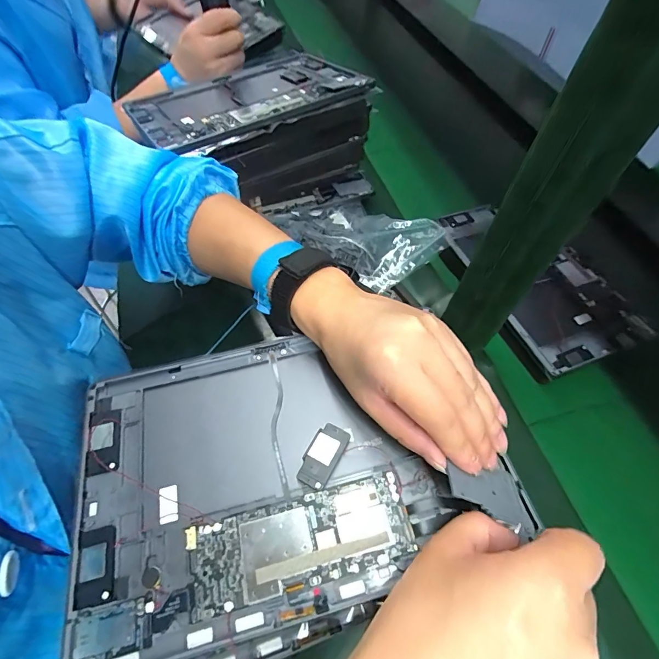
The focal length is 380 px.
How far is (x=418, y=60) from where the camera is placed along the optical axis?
88.9 centimetres

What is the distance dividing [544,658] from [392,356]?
0.126m

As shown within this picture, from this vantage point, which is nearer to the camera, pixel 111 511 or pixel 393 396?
pixel 393 396

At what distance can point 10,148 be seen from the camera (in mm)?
235

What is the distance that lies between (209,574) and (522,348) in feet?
1.207

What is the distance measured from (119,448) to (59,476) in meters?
0.036

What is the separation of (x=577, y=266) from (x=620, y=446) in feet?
0.746

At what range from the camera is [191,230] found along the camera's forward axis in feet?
1.007

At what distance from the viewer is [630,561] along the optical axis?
0.333 metres

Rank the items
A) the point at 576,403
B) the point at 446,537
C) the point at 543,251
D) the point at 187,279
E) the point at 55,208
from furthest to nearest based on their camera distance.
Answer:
the point at 576,403
the point at 187,279
the point at 543,251
the point at 55,208
the point at 446,537

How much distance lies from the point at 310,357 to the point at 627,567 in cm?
33.4

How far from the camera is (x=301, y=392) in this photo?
0.265 metres

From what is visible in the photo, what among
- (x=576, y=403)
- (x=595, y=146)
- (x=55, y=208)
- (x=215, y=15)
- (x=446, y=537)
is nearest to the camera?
(x=446, y=537)

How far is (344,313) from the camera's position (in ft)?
0.781

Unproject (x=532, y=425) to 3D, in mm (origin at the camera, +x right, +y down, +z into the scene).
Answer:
(208, 98, 389)

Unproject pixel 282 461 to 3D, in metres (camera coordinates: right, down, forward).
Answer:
(-0.030, 0.083, 0.238)

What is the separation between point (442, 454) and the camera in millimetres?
206

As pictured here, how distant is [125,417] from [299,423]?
0.384 feet

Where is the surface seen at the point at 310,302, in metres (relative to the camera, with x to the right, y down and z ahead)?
(-0.013, -0.018, 0.253)

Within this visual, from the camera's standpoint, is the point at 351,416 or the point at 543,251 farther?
the point at 543,251

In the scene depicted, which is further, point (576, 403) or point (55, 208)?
point (576, 403)

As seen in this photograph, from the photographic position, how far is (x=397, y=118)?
72.8 cm

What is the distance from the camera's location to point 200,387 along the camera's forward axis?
10.54 inches
